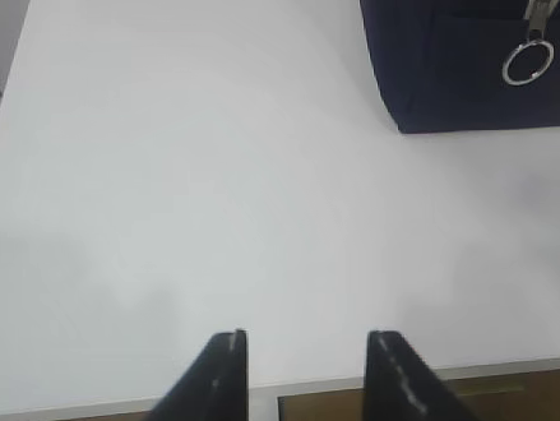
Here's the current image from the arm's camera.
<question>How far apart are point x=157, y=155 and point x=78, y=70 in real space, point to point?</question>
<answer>4.4 inches</answer>
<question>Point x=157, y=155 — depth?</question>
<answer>17.2 inches</answer>
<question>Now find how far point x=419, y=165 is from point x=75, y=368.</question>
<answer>9.8 inches</answer>
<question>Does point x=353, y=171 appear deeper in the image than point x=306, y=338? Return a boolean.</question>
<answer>true</answer>
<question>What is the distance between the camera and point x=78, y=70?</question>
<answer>19.3 inches</answer>
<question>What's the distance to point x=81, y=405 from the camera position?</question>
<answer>13.1 inches</answer>
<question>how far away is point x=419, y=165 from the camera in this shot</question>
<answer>16.7 inches</answer>
